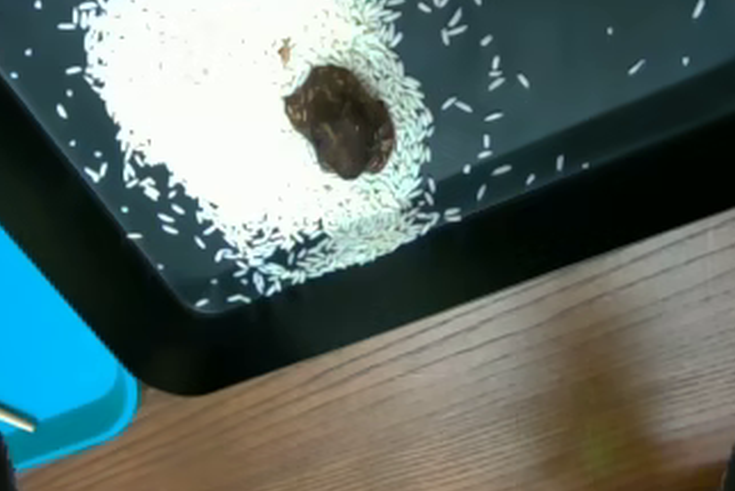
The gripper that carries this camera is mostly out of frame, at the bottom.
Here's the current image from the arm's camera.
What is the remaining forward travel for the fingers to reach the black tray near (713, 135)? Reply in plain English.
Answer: Roughly 6.8 inches.
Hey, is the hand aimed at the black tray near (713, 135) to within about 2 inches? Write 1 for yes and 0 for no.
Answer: 0
